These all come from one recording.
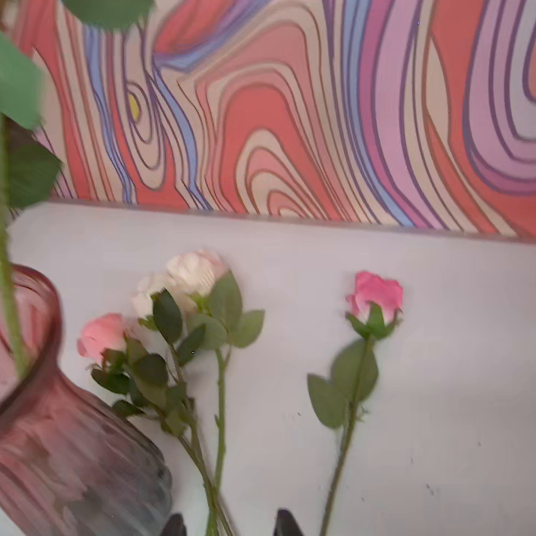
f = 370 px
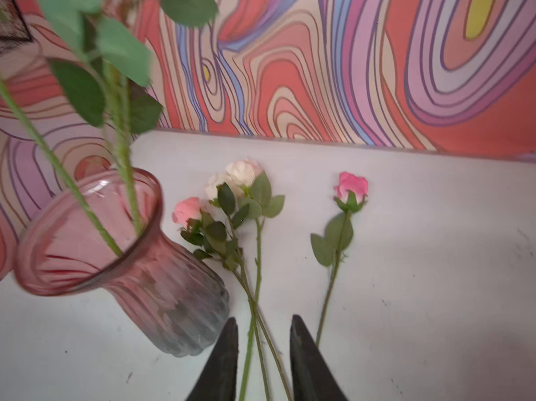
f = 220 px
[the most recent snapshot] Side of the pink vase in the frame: left.
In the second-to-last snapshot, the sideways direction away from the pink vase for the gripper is right.
